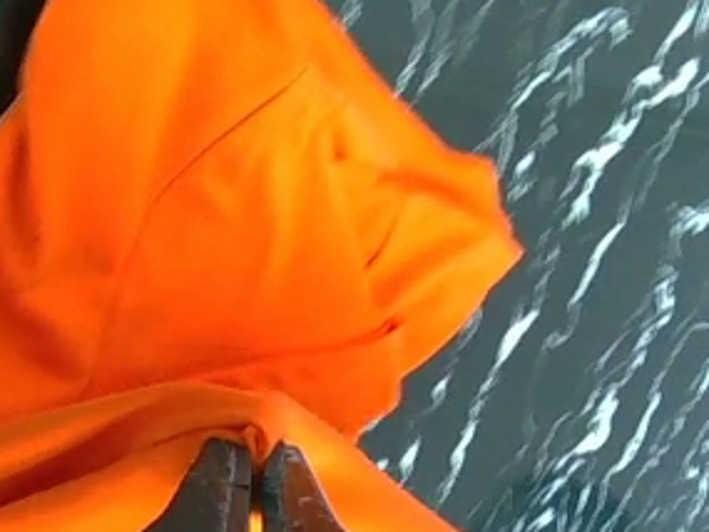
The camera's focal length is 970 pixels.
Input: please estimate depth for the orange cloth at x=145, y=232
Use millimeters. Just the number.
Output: 277
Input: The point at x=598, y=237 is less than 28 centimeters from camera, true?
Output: no
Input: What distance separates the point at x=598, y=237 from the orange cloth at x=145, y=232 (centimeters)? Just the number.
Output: 29.0
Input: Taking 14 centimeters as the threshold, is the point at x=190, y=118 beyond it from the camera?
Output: yes
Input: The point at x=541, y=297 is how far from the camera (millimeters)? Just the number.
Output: 480
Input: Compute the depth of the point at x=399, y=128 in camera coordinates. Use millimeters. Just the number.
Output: 339
